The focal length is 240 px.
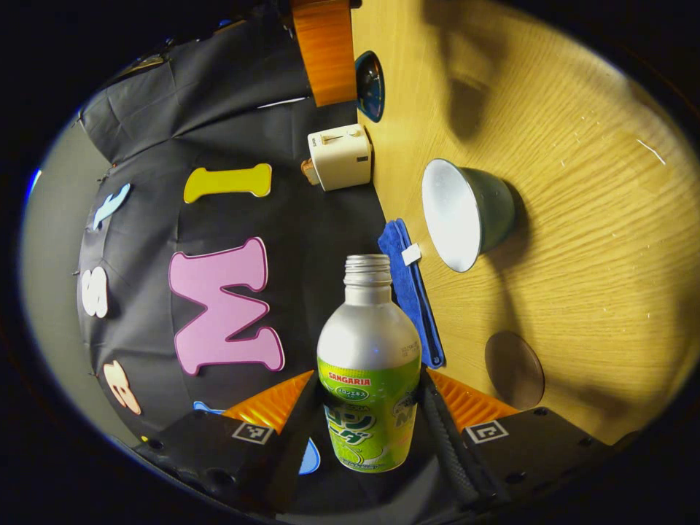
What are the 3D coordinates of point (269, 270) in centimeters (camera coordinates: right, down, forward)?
(-20.1, 2.1, 55.5)

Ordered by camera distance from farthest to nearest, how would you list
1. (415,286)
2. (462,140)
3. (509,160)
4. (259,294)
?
1. (259,294)
2. (415,286)
3. (462,140)
4. (509,160)

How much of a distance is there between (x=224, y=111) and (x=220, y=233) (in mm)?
513

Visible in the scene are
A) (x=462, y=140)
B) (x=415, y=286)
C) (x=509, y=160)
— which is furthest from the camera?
(x=415, y=286)

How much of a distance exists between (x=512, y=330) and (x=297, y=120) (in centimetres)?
83.1

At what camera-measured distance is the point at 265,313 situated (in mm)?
500

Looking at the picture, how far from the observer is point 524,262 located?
0.317ft

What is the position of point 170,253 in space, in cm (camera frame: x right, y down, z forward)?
(-55.4, -3.4, 56.0)

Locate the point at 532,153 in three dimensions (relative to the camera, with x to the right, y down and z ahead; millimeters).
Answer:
(74, -52, 64)

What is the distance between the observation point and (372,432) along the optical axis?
10.1 cm

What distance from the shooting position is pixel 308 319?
513 millimetres

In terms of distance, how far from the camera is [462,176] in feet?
0.249

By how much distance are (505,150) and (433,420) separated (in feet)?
0.499

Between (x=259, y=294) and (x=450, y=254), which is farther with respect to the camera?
(x=259, y=294)

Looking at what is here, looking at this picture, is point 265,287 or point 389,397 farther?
point 265,287

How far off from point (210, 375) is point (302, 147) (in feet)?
2.532

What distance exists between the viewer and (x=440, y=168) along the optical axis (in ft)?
0.293

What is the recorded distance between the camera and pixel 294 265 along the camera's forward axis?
0.570 metres

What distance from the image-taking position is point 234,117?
1.972 feet

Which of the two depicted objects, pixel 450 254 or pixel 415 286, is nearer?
pixel 450 254

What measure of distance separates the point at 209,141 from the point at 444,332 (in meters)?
0.968

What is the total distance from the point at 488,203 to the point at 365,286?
7.3cm

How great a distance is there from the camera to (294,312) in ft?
1.693
